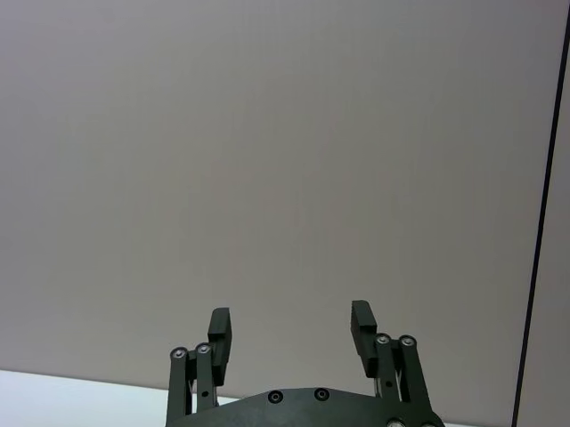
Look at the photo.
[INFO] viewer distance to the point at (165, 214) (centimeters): 35.3
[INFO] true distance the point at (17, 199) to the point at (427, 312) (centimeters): 44.4
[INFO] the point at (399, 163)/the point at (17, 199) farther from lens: point at (17, 199)
